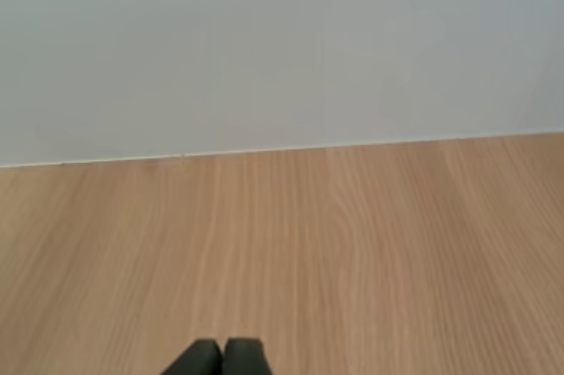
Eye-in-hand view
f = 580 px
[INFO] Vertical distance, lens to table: 22 cm
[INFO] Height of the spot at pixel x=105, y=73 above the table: 7 cm
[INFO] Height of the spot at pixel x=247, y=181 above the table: 0 cm
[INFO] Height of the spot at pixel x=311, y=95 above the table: 4 cm
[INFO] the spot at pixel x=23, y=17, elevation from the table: 11 cm
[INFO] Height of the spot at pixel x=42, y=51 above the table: 9 cm
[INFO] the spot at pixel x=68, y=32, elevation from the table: 10 cm
